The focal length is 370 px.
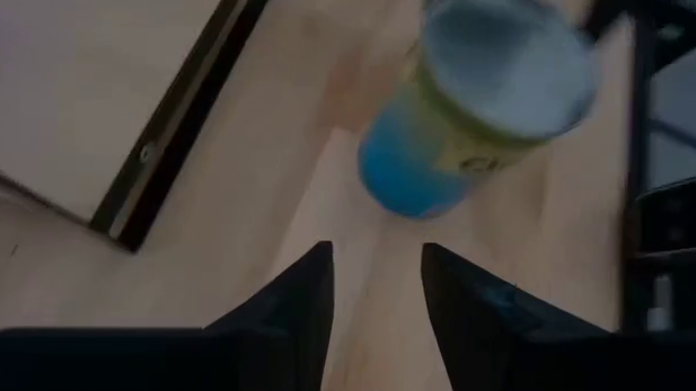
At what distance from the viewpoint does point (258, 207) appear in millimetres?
190

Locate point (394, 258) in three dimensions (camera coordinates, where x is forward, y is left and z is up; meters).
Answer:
(0.196, -0.025, -0.034)

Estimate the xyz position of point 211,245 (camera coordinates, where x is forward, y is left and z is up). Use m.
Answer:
(0.179, 0.067, -0.024)

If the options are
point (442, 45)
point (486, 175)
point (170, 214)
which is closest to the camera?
point (442, 45)

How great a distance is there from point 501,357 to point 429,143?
94mm

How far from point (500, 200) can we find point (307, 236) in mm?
120

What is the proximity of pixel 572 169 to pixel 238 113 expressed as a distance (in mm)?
217

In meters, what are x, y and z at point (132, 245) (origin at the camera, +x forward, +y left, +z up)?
(0.171, 0.102, -0.023)

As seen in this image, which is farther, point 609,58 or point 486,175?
point 609,58

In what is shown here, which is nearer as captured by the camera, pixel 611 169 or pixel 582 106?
pixel 582 106

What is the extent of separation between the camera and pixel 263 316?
2.42 inches

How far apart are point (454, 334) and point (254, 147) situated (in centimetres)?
15.3

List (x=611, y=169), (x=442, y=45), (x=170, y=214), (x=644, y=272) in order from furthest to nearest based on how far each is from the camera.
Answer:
(x=611, y=169)
(x=644, y=272)
(x=170, y=214)
(x=442, y=45)

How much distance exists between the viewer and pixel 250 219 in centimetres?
18.8

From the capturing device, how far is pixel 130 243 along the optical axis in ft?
0.561

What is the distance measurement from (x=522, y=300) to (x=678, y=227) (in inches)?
7.61

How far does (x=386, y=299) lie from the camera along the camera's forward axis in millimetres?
188

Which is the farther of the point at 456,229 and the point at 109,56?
the point at 456,229

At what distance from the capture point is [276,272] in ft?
0.594

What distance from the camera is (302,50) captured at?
23.1cm

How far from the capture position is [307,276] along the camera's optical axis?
0.261 feet

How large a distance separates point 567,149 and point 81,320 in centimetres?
29.4

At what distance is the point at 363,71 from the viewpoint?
0.236 m
